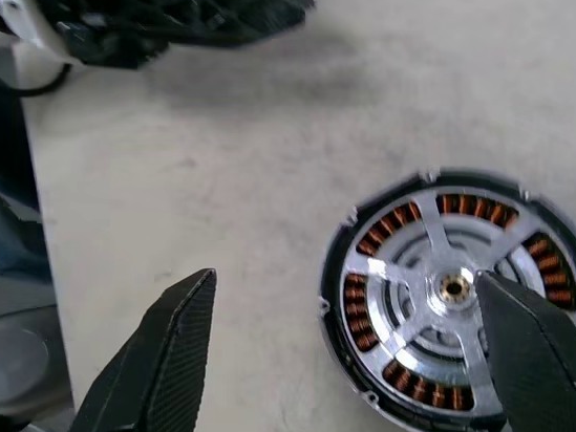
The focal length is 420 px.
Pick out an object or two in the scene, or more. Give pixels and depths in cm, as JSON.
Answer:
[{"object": "silver spoked rotor", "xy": [431, 232], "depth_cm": 14.5}, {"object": "motor housing", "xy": [464, 203], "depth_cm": 14.5}]

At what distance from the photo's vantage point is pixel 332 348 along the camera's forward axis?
14.6 centimetres

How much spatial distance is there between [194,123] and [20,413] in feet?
0.978

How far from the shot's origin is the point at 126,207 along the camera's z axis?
0.699 ft

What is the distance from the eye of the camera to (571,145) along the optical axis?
16.3 cm

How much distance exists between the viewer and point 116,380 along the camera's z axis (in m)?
0.067

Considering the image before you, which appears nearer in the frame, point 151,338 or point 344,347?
point 151,338

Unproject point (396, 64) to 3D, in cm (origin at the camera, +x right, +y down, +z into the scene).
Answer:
(5.3, -7.4, 20.3)

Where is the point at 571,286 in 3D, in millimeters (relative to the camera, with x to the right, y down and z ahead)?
(90, 22, 127)

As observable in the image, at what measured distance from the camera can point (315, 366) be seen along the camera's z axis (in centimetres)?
15.3

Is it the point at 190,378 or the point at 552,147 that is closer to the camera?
the point at 190,378

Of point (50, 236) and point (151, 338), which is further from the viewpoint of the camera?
point (50, 236)

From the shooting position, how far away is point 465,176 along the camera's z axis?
0.146 meters

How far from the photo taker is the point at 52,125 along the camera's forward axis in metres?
0.255

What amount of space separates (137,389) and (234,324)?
107 millimetres

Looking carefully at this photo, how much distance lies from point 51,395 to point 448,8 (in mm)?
412

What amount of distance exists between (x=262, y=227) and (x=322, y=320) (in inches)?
2.15

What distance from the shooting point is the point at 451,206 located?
0.147 meters
